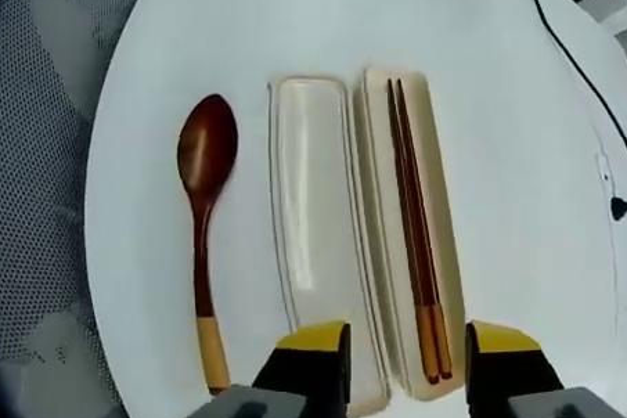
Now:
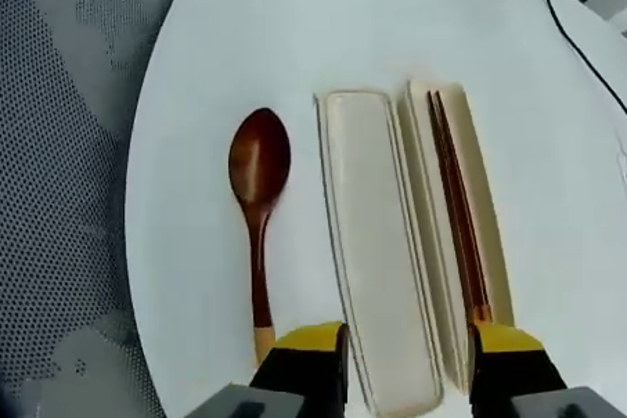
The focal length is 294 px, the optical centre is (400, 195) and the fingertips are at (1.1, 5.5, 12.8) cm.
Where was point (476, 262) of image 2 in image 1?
[429, 261]
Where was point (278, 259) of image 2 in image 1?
[221, 248]
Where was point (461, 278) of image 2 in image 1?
[411, 277]
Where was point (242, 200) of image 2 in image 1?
[188, 186]
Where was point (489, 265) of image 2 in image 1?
[442, 264]
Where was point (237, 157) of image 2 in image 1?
[185, 142]
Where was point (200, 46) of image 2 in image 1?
[166, 31]
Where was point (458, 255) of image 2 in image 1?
[409, 253]
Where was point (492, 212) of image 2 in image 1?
[447, 210]
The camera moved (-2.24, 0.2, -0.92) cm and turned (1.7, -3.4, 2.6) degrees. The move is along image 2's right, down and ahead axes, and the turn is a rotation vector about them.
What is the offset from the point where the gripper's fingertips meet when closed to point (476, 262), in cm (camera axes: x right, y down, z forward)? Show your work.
In image 1: (429, 261)
Lens distortion: too large to triangulate
Depth ≈ 20.1 cm
Right of the camera ≈ 5.4 cm
Down from the camera ≈ 4.7 cm
Offset = (right, down, depth) − fingertips = (5.4, 4.7, 20.1) − (1.1, 5.5, 12.8) = (4.3, -0.8, 7.3) cm
Is that point where the fingertips would close? no
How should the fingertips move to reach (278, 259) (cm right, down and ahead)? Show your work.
In image 1: (221, 248)
Lens distortion: too large to triangulate
Depth ≈ 16.4 cm
Right of the camera ≈ -7.4 cm
Down from the camera ≈ 3.8 cm
Offset = (right, down, depth) − fingertips = (-7.4, 3.8, 16.4) − (1.1, 5.5, 12.8) = (-8.5, -1.7, 3.6) cm
Is that point where the fingertips would close? no
